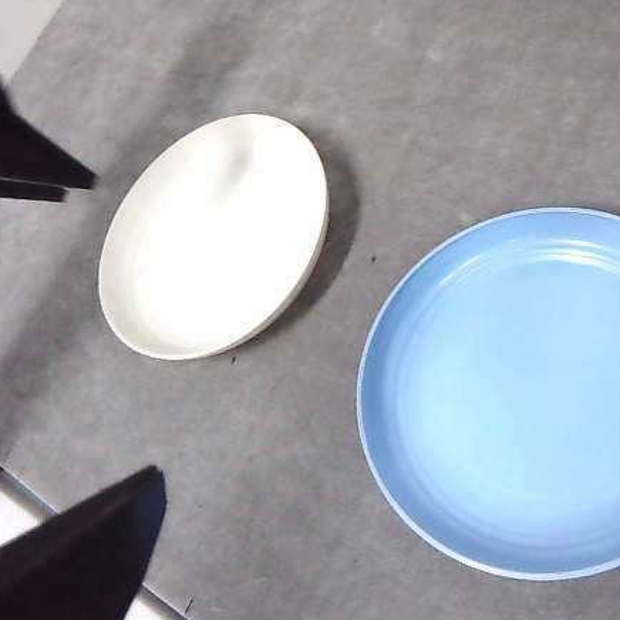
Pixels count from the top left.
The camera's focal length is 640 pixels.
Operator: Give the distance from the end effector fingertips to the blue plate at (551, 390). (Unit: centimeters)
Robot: about 24.0 centimeters
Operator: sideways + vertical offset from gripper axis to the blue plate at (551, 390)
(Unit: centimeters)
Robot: right: 8.2 centimeters, down: 8.4 centimeters
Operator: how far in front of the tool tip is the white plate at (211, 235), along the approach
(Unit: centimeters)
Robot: about 39.0 centimeters
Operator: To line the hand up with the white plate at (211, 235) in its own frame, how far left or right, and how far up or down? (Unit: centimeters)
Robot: left: 14.7 centimeters, down: 4.0 centimeters
